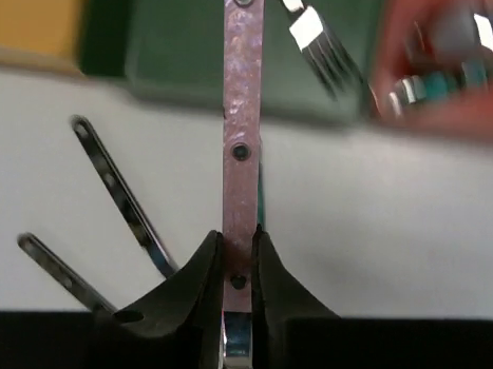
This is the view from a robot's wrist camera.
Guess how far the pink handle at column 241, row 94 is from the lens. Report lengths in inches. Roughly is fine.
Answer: 5 in, roughly.
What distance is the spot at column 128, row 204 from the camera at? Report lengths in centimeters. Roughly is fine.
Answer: Depth: 31 cm.
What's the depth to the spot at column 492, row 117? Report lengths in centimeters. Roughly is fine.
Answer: It's roughly 26 cm from the lens.
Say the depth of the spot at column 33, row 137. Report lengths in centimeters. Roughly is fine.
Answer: Somewhere near 34 cm.
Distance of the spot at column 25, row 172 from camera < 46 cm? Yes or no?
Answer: Yes
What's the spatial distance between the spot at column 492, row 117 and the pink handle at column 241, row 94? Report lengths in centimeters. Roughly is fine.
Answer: About 21 cm.
